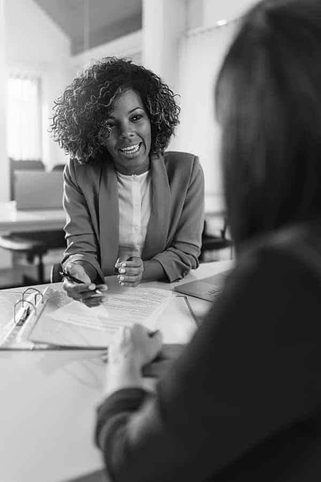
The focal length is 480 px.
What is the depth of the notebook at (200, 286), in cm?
133.5
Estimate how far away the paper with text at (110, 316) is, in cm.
108.8
